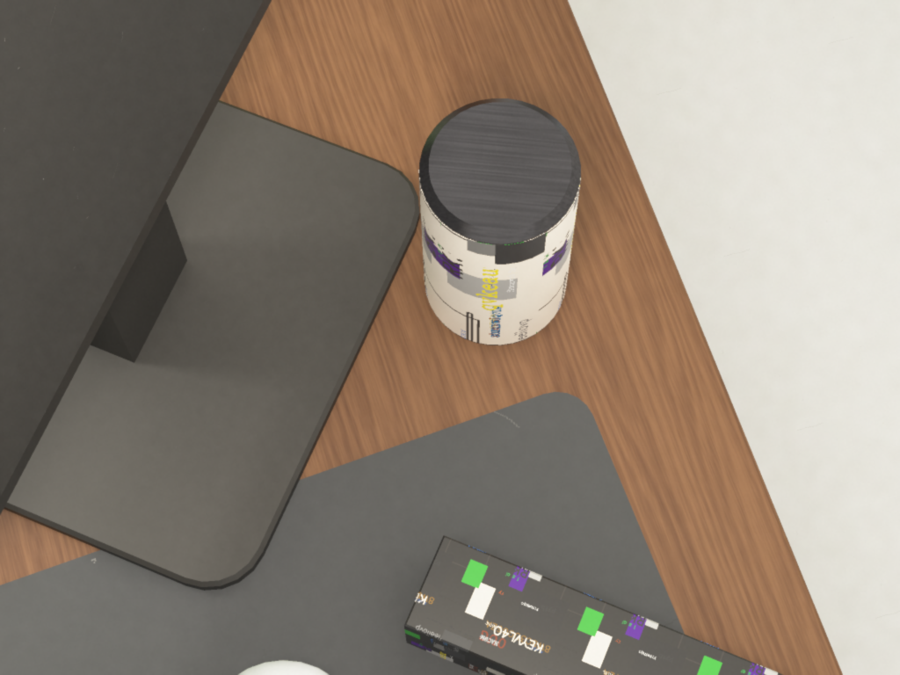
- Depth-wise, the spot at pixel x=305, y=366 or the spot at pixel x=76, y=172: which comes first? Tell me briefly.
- The spot at pixel x=76, y=172, I think.
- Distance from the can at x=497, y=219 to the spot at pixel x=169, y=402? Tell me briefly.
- They're about 18.8 centimeters apart.
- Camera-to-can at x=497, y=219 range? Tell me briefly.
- The depth is 72.3 centimeters.
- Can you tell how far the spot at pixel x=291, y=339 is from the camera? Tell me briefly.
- Depth: 82.3 centimeters.
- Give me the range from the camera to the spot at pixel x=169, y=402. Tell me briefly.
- Around 81.3 centimeters.
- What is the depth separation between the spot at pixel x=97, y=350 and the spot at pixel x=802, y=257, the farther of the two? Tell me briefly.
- I'd say 78.3 centimeters.
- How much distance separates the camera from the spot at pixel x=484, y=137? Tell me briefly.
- It's about 73.6 centimeters away.
